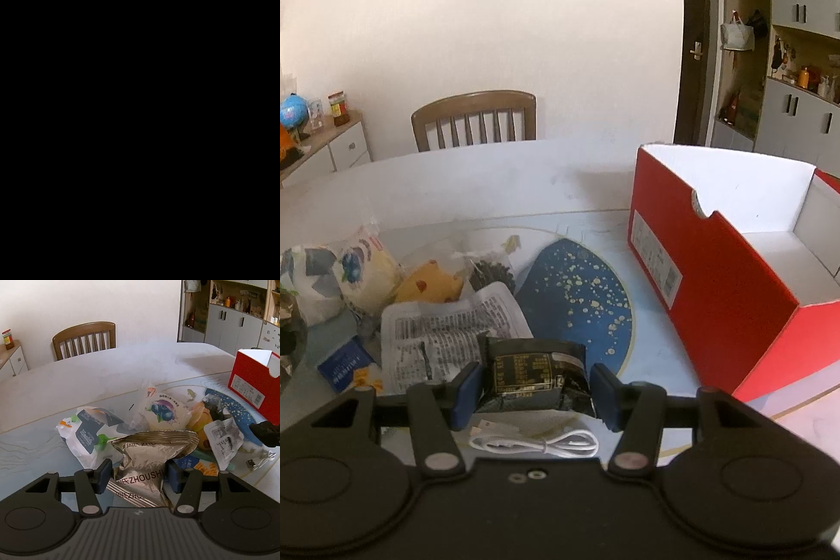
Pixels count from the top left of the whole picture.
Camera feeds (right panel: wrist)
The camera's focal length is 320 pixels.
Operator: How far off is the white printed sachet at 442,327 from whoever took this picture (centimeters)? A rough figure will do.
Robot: 20 centimeters
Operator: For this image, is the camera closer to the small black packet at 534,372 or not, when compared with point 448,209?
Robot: yes
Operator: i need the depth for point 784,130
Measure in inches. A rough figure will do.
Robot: 67 inches
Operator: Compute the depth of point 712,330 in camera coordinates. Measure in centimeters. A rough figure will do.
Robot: 20 centimeters
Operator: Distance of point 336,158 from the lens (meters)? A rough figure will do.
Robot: 0.82 meters
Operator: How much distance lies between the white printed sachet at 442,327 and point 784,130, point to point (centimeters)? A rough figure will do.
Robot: 252 centimeters
